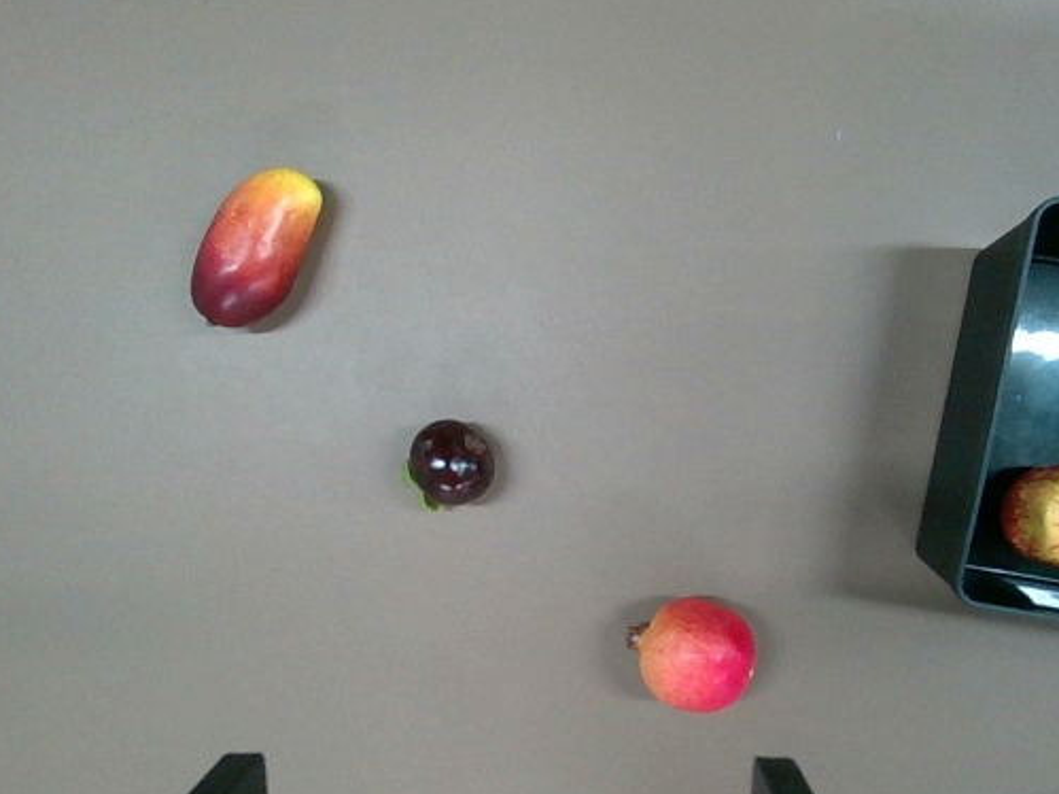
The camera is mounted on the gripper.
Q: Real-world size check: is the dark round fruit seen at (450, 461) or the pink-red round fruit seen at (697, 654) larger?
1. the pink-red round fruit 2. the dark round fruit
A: 1. the pink-red round fruit
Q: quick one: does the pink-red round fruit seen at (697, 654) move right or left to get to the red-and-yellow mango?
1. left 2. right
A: 1. left
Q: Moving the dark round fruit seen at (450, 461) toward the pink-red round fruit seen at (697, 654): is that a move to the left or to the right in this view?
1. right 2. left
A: 1. right
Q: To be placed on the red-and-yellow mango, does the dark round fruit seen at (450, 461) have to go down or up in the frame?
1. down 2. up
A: 2. up
